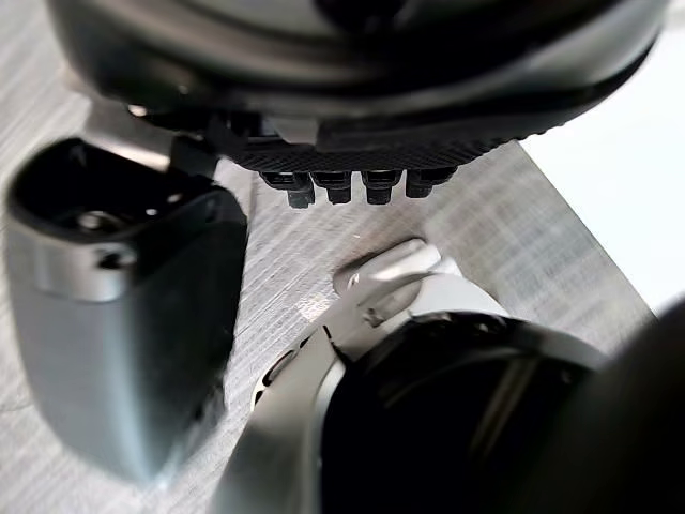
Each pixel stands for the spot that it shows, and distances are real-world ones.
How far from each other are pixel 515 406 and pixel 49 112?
0.824m

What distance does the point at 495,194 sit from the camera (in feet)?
2.043

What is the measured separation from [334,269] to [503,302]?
1.142 feet

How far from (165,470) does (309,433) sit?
33mm

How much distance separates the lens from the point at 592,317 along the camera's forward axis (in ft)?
2.181

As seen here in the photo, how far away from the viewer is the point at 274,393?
0.097 meters

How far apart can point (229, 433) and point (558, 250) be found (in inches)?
30.35

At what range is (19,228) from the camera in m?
0.037

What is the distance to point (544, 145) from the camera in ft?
2.053

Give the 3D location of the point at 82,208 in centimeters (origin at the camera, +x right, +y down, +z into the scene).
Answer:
(-3.5, -0.7, 4.2)

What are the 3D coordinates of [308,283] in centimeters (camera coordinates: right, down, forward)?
(-8.1, 4.4, 63.3)

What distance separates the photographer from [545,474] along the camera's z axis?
0.196 feet

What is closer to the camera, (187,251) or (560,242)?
(187,251)

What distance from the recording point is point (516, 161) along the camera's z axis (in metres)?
0.615

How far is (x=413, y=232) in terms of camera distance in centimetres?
63.0

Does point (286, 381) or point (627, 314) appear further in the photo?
point (627, 314)

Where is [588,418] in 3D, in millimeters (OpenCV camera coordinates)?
(45, 30, 62)

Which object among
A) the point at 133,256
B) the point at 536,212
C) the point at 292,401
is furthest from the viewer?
the point at 536,212

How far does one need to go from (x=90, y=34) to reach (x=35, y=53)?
0.825 meters

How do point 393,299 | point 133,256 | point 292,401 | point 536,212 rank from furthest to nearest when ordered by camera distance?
1. point 536,212
2. point 393,299
3. point 292,401
4. point 133,256

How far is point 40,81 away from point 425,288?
31.75 inches

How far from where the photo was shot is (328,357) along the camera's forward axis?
10.0 cm

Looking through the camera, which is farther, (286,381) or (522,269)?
(522,269)
